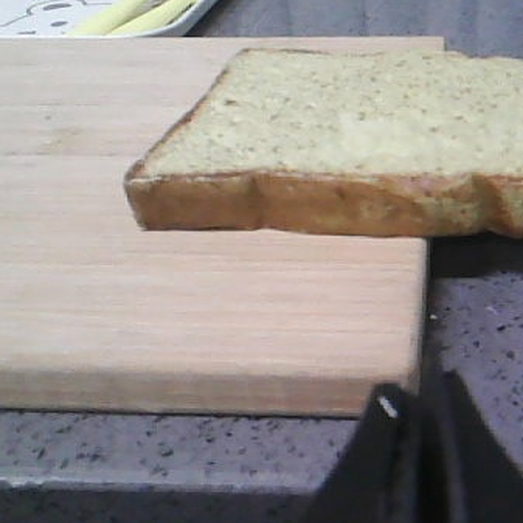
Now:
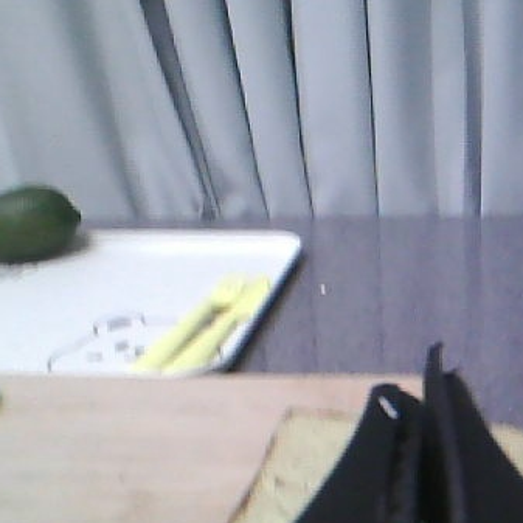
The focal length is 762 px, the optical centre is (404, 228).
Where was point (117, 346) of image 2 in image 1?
[53, 23]
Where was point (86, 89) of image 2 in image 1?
out of view
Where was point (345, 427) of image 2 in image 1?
[313, 59]
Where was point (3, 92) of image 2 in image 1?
out of view
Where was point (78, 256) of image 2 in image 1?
out of view
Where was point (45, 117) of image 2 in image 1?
out of view
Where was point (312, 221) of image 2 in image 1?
out of view
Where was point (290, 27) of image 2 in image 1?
out of view
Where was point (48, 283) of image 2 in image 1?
out of view
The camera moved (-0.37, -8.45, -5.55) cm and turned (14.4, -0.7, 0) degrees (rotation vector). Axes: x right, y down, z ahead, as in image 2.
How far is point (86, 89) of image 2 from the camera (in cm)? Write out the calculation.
Match in image 1: out of view, so can't triangulate
Depth by eye ≈ 79.2 cm
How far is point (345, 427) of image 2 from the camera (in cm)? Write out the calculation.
Match in image 1: (313, 59)
Lens distortion: small
With the camera's turn undone = (313, 59) rotated by (-14.4, 0.7, 0) degrees = (324, 253)
Shift in y = 253 - 427 = -174 px
Pixels from centre = 253 - 228 = 25 px
Depth = (focal length × move down - pixels from centre × move ahead) / shift = (762 × (-8.45) - 25 × (-5.55)) / (-174) = (-6438.9 - (-138.75)) / (-174) = -6300.15 / (-174) = 36.2 cm
